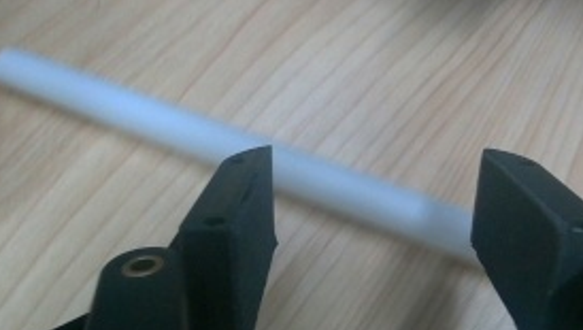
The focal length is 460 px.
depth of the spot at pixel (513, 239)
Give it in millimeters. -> ~79 mm
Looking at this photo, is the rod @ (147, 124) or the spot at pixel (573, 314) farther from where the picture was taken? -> the rod @ (147, 124)
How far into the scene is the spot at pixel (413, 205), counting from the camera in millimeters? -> ~117 mm
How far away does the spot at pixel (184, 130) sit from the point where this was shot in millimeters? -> ~134 mm
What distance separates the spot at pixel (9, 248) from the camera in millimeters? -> ~128 mm
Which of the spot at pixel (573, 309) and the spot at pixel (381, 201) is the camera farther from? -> the spot at pixel (381, 201)
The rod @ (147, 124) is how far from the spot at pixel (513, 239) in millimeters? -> ~102 mm
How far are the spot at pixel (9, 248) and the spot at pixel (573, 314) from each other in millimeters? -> ~133 mm
